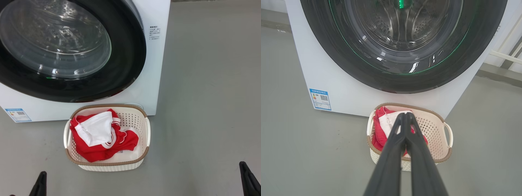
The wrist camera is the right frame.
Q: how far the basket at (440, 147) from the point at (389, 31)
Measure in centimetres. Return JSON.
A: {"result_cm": 49.1}
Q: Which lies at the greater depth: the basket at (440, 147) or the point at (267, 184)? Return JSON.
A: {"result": "basket at (440, 147)"}
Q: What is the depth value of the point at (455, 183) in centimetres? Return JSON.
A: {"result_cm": 50.5}
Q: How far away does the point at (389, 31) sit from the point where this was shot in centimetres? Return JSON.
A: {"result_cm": 43.7}
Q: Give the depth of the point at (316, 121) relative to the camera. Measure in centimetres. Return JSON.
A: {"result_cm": 57.2}
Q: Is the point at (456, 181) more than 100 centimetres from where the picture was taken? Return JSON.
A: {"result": false}
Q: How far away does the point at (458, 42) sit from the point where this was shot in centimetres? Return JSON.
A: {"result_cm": 38.7}
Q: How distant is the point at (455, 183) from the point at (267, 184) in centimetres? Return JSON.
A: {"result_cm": 65.1}
